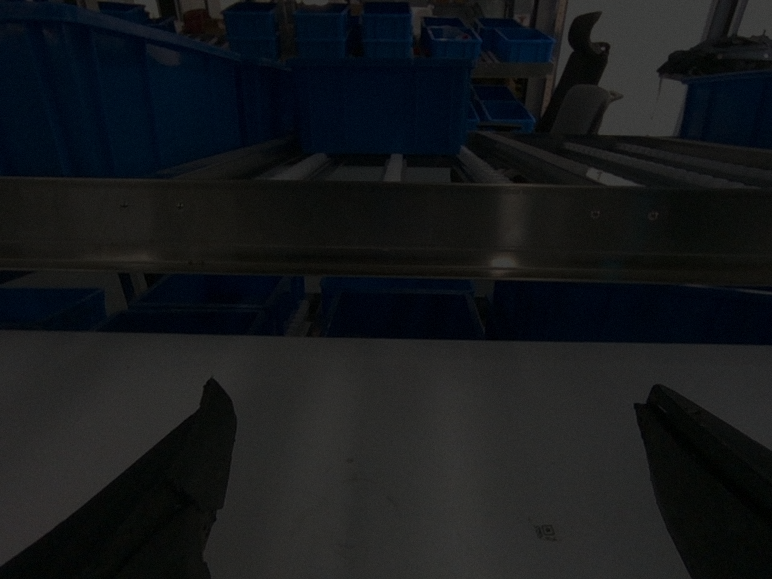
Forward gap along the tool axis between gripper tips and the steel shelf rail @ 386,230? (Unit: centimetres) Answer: 38.9
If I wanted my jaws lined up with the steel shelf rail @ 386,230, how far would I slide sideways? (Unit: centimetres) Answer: left: 1.7
